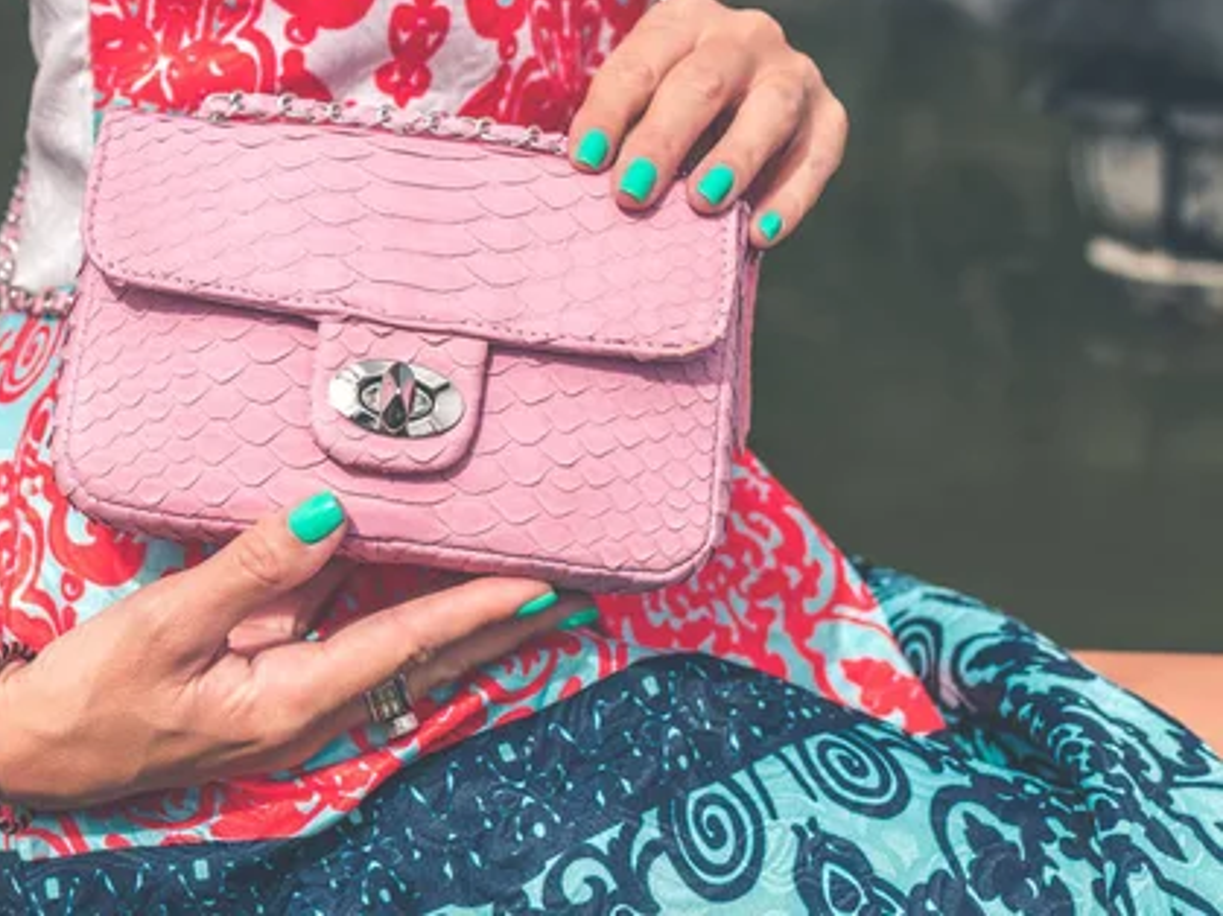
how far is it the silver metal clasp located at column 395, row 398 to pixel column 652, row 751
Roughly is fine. Looks like 14 cm.
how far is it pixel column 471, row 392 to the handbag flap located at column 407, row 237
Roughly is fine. Looks like 5 cm.
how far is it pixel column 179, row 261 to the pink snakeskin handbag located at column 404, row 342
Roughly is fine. Looks like 7 cm.
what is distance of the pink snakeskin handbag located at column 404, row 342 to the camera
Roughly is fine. The depth is 96 cm.
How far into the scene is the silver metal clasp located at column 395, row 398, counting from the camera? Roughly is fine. Approximately 95 cm.
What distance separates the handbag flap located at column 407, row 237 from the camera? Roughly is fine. Somewhere near 97 cm.
